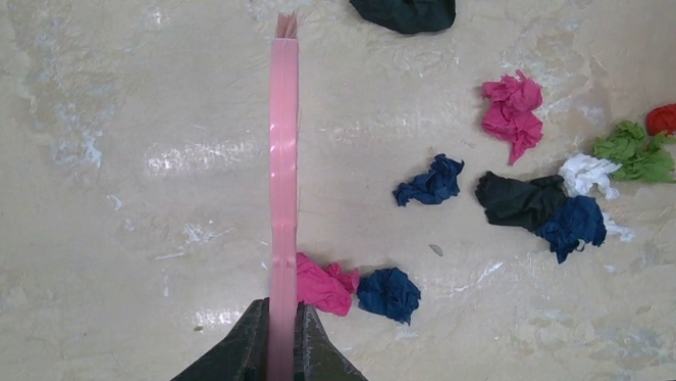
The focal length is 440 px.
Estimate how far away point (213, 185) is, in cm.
36.8
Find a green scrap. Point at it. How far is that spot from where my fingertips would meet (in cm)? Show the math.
Where the fingertips would meet: at (283, 309), depth ≈ 14.8 cm
Green scrap: at (635, 150), depth ≈ 34.5 cm
Ahead = object depth − fingertip depth = 34.5 − 14.8 = 19.7 cm
Right of the fingertips ≈ 27.0 cm
Down from the fingertips ≈ -9.3 cm
Straight-line distance = √(ahead² + right² + down²) = √(19.7² + 27.0² + (-9.3)²) = 34.7 cm
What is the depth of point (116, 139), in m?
0.364
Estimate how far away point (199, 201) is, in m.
0.370
